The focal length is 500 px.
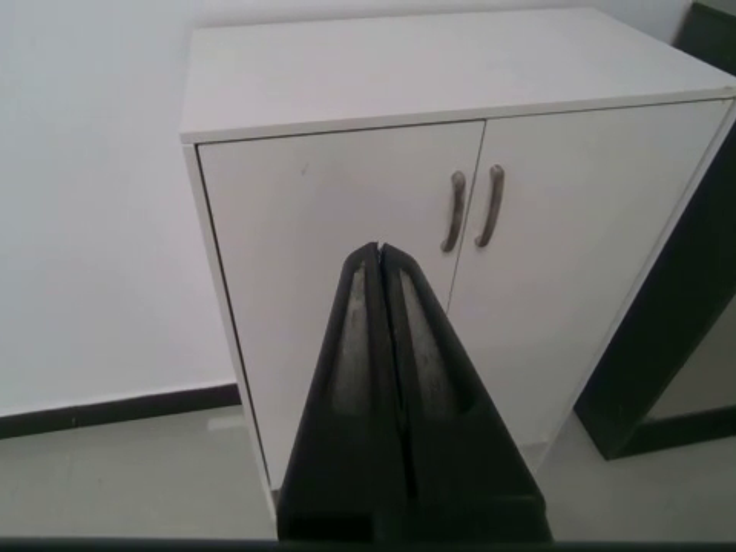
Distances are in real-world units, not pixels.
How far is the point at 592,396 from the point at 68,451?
3.895 feet

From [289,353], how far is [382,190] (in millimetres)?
256

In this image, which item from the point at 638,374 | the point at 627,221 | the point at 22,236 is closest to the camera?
the point at 627,221

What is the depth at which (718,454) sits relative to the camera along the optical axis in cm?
119.2

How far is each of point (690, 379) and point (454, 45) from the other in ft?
2.53

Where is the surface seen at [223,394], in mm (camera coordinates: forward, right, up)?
(1157, -342, -278)

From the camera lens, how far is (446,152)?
0.50m

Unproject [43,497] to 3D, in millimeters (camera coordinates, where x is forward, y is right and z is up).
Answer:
(1011, -685, -467)

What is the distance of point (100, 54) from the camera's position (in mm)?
651

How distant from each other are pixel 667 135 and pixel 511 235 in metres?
0.19

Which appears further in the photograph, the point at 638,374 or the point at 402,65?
the point at 638,374

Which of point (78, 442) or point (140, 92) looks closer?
point (140, 92)

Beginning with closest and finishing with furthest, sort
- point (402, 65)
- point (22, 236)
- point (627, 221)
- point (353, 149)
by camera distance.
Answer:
point (353, 149), point (402, 65), point (627, 221), point (22, 236)

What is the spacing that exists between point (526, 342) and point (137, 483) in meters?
0.86

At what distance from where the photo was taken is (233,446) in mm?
1119

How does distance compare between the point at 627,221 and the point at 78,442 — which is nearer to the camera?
the point at 627,221

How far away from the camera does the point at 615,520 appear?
1.07 m

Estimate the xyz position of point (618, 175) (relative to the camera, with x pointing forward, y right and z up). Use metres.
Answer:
(0.576, 0.275, 0.111)

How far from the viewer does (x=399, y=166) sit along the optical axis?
19.63 inches

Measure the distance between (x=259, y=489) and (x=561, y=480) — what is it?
658 millimetres

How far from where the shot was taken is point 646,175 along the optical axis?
58.7 centimetres

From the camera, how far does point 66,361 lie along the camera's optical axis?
990mm

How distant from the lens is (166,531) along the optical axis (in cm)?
98.5
